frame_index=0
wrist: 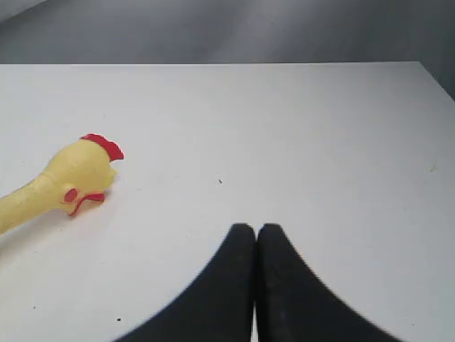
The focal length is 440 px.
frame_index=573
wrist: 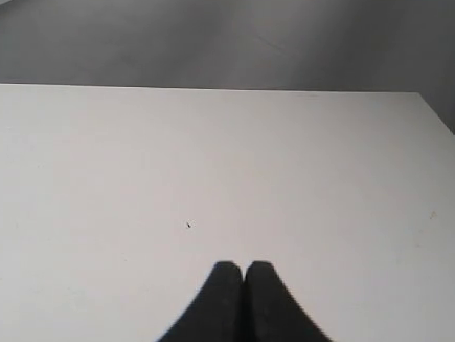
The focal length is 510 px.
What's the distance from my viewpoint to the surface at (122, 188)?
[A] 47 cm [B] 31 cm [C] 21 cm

A

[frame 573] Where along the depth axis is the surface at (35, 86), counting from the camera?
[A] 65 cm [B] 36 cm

A

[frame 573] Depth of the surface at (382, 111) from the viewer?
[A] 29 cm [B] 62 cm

B

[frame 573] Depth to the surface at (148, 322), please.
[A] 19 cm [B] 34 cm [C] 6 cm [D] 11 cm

B

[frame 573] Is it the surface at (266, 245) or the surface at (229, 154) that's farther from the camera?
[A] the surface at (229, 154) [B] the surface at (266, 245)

A

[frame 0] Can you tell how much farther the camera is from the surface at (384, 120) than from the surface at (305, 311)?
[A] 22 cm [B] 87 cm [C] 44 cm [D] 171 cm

C

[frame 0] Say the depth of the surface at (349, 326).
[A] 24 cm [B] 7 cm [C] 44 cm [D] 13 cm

B

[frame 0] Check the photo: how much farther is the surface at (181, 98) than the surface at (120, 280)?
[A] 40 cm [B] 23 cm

B

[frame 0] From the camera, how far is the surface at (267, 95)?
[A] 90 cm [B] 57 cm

B

